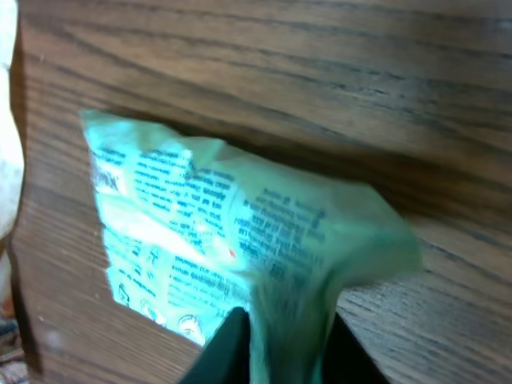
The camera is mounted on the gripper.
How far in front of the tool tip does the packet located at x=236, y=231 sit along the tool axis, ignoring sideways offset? 0.02 metres
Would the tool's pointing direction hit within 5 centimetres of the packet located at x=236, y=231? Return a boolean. true
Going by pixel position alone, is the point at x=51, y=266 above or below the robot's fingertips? above
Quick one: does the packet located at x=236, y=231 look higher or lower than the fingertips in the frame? higher
